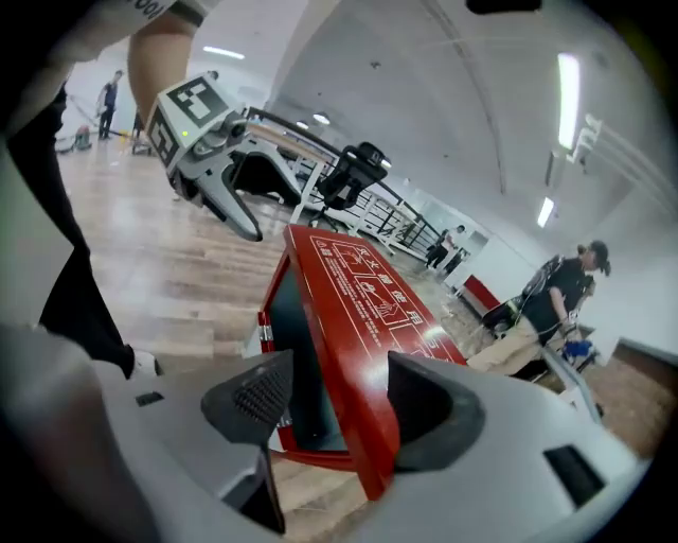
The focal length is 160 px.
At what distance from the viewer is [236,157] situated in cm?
15.5

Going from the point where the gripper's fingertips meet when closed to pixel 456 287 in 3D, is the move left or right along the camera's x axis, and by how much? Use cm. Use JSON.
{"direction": "right", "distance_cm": 360.9}

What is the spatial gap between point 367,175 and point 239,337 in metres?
1.71

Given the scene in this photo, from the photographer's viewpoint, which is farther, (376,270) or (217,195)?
(376,270)

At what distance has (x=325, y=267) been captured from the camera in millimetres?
227

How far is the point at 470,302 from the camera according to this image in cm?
399.4

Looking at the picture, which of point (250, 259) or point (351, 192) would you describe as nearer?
point (250, 259)

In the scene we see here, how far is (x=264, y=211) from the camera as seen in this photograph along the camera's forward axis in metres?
1.57

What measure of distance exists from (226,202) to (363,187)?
1807mm

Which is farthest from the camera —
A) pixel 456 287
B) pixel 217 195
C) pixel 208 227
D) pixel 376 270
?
pixel 456 287

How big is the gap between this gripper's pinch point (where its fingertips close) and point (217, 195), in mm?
185

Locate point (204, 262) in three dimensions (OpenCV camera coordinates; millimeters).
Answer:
(-702, -63, 708)

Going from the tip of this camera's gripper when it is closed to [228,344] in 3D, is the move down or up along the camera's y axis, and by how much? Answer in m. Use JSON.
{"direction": "down", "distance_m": 0.210}

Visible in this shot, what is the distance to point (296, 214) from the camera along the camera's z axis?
1562 mm

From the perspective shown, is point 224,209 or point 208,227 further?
point 208,227

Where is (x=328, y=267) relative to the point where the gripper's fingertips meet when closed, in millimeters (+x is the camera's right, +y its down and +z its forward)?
(-5, -62, 123)

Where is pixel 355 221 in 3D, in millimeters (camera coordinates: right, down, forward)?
(338, -1006, 2935)

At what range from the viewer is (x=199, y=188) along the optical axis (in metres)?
0.13

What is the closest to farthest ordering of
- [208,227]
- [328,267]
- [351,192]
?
[328,267]
[208,227]
[351,192]

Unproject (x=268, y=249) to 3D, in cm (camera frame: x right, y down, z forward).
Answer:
(-50.0, -17.8, 110.3)

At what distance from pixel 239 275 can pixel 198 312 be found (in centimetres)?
31.0

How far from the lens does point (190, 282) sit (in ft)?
1.91

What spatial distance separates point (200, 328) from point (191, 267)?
1.154ft

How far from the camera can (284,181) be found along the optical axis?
0.18 meters

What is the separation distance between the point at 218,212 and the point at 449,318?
277.8cm

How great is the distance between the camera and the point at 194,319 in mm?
489

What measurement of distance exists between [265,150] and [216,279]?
0.75 meters
